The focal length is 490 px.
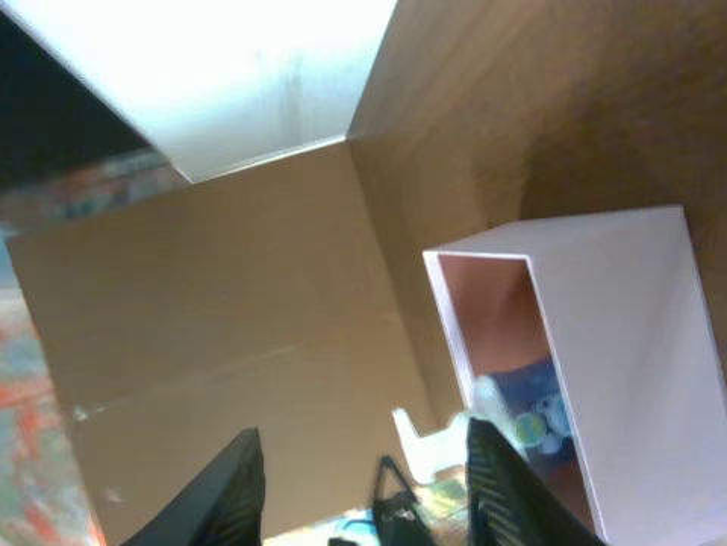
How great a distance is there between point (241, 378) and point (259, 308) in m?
0.14

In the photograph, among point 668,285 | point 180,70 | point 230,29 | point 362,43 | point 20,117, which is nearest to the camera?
point 668,285

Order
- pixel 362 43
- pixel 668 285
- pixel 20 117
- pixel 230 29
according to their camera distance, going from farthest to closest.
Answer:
pixel 20 117 > pixel 362 43 > pixel 230 29 > pixel 668 285

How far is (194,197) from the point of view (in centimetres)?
99.5

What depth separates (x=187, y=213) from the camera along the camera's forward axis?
991 mm

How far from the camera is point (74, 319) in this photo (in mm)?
956

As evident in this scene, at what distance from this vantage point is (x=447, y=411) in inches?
36.16

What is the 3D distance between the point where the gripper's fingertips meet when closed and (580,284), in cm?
19.1

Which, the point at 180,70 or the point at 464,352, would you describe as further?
the point at 180,70

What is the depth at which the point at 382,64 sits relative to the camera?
0.69 metres

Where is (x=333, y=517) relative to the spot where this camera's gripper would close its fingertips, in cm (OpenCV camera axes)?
(-5.7, 46.0, 89.4)

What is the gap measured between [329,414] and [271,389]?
12.9 centimetres

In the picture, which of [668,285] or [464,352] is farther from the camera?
[464,352]

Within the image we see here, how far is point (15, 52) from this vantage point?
3.205ft

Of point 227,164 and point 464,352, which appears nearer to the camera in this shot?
point 464,352

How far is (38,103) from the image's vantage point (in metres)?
0.98

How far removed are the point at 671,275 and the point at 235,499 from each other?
258 millimetres

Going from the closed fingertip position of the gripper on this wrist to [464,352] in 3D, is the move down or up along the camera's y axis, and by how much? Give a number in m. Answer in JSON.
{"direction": "down", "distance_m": 0.036}

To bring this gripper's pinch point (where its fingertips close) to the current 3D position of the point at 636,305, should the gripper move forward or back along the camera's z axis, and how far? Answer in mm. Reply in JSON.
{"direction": "forward", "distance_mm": 159}

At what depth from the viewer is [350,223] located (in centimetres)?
103.7

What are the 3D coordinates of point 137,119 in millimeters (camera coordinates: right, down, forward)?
(-308, -209, 655)

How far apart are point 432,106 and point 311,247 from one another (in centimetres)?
51.6

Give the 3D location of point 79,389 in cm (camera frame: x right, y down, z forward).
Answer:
(-56.4, 23.0, 95.1)

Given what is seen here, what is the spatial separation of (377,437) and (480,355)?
0.63 metres

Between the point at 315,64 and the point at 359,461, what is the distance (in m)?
0.75

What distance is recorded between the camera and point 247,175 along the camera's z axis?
1.01m

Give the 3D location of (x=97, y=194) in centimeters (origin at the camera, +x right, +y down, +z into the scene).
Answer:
(-76.2, -22.3, 137.5)
